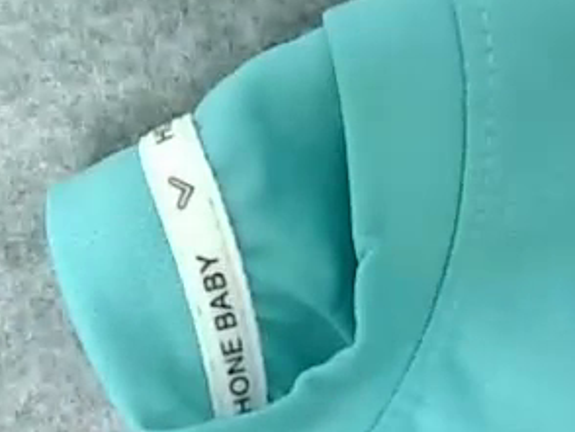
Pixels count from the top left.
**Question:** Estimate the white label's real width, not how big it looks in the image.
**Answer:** 1.1 centimeters

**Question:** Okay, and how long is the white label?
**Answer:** 5.1 centimeters

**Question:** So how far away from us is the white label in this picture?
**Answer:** 15.0 centimeters

